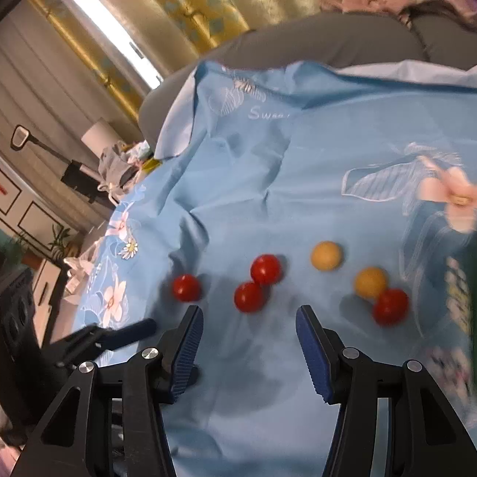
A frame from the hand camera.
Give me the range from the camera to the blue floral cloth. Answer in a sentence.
The image puts the blue floral cloth at a depth of 28.6 centimetres.
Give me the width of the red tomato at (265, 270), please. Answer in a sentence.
Side to side, the width of the red tomato at (265, 270) is about 2.7 centimetres.
